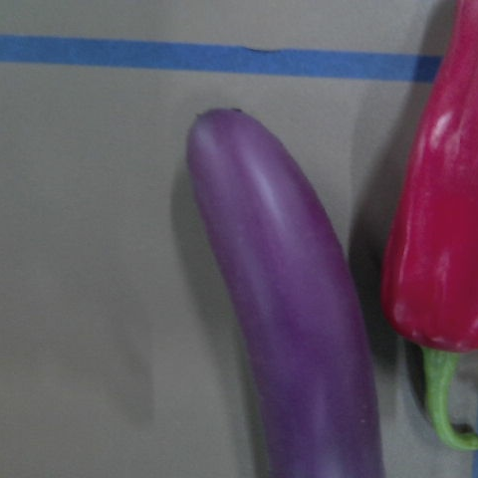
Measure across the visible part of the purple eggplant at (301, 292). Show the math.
Physical size ~ 4.0 cm
Opposite edges: (235, 310), (351, 279)
Size in pixels = sqrt((351 - 235)**2 + (310 - 279)**2) = 120 px
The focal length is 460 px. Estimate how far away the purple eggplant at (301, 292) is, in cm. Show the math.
Distance from the camera = focal length * physical size / size in pixels = 460 * 4.0 / 120 = 15.3 cm
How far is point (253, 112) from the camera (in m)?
0.175
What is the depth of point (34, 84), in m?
0.174
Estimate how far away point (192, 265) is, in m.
0.178
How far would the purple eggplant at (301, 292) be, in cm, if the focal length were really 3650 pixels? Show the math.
Distance from the camera = focal length * physical size / size in pixels = 3650 * 4.0 / 120 = 121.7 cm
